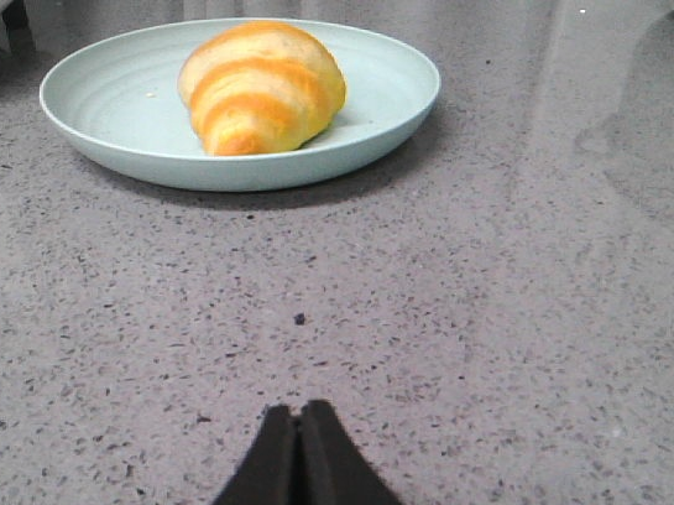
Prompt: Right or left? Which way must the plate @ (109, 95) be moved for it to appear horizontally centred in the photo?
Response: right

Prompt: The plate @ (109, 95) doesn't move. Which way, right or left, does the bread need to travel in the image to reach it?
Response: left

